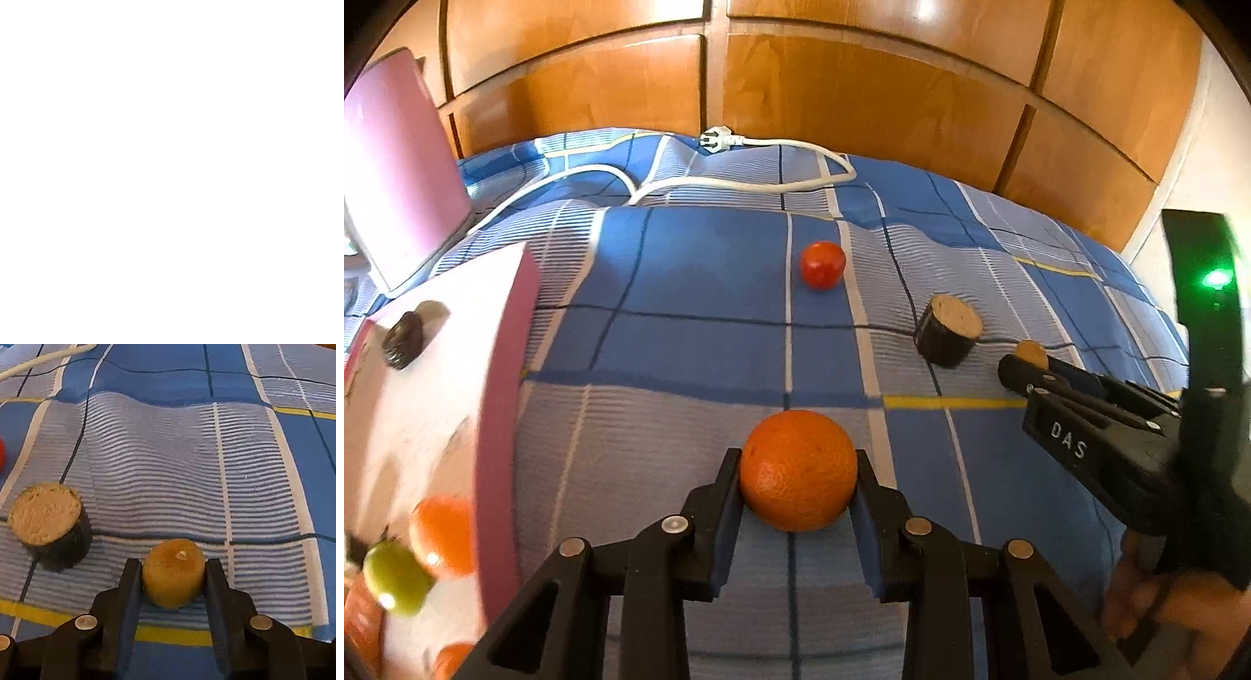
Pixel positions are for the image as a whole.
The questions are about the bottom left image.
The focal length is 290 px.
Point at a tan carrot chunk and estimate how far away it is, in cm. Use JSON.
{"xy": [174, 579], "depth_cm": 10.3}
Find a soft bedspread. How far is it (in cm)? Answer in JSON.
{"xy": [320, 468], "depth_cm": 16.2}
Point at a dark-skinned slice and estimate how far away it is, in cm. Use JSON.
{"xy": [50, 532], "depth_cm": 11.0}
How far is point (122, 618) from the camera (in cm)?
8.0
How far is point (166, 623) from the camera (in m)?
0.109
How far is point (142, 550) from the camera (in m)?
0.131
